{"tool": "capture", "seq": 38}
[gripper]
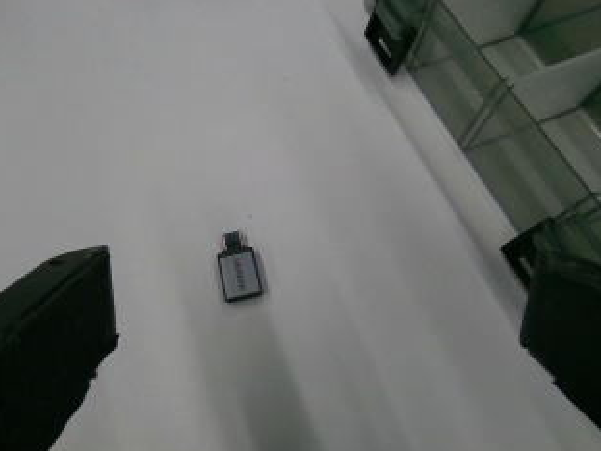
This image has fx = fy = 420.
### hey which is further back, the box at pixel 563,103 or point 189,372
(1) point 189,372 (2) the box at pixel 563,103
(2)

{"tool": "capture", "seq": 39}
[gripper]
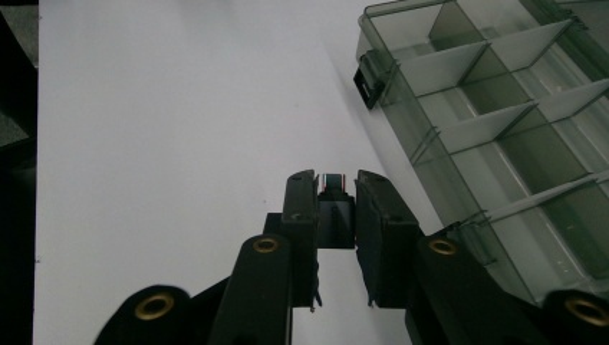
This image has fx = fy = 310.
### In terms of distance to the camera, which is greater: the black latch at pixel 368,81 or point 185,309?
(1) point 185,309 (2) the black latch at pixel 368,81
(2)

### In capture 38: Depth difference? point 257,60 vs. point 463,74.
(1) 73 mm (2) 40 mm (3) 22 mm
(2)

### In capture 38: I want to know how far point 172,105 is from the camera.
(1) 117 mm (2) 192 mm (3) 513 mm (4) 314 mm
(2)

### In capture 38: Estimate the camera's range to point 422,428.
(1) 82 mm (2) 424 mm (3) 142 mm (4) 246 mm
(3)

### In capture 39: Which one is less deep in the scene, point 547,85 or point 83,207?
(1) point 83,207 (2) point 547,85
(1)

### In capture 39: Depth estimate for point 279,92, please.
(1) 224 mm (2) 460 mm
(1)

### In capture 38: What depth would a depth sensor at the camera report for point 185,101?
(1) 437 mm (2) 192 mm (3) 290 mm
(2)

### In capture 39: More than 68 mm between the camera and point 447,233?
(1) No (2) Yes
(2)

